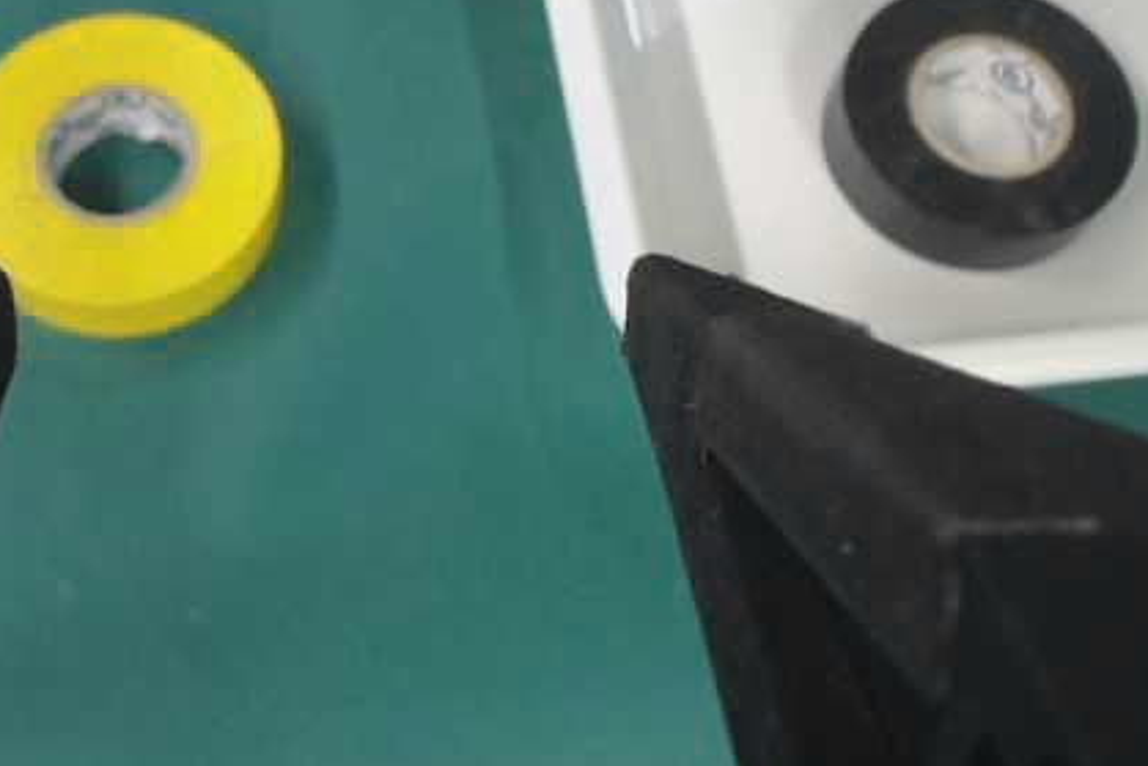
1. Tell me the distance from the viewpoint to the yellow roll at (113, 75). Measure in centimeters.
The camera is 40.3 cm from the yellow roll at (113, 75).
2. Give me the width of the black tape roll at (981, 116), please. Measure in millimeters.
Probably around 63 mm.
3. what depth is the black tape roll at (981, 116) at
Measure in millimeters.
Looks like 406 mm.
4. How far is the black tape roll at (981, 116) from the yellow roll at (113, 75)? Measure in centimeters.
Looks like 19.7 cm.
